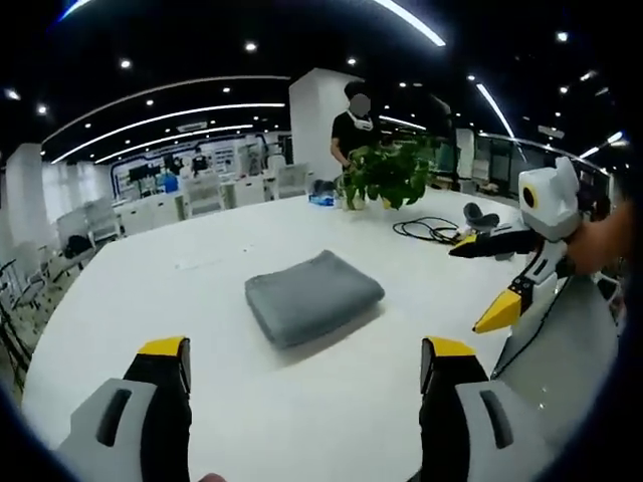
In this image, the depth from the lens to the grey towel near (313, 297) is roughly 31.7 cm.
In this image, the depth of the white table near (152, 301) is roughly 35.1 cm.
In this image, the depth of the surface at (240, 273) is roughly 46.6 cm.
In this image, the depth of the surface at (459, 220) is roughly 76.5 cm.
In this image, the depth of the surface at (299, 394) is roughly 20.3 cm.
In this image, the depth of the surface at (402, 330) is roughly 28.6 cm.
